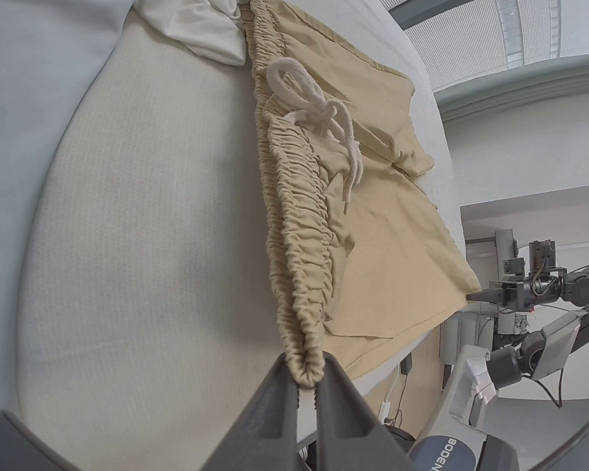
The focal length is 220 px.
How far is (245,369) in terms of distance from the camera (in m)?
0.134

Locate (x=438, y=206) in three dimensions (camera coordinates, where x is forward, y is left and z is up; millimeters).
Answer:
(524, -388, 79)

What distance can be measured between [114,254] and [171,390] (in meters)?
0.082

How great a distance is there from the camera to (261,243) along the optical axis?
0.155 m

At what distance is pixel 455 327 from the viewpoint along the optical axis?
189.1 cm

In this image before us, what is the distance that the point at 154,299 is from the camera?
0.342 ft

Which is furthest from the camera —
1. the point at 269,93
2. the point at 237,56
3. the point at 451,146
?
the point at 451,146

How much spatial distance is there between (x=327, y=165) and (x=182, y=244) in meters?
0.096

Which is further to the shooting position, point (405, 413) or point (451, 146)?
point (451, 146)

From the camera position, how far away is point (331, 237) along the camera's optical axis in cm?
11.0

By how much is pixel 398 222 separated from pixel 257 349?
10.01 inches

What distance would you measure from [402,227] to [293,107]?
9.83 inches

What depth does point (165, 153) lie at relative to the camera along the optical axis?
116mm

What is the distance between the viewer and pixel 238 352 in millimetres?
132

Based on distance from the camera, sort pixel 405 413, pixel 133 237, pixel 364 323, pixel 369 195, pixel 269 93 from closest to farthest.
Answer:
pixel 133 237 → pixel 269 93 → pixel 364 323 → pixel 369 195 → pixel 405 413

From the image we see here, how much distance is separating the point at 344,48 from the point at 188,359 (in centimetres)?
37.7

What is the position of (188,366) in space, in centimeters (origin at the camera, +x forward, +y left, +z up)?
(11.0, 6.3, -7.6)

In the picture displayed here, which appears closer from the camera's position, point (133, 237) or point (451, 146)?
point (133, 237)

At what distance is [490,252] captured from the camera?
1852 mm

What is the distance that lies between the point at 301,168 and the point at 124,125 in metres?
0.106

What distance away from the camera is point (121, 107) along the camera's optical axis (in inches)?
3.87

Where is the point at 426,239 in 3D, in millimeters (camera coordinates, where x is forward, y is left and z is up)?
(360, -237, -7)

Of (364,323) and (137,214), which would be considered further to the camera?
(364,323)
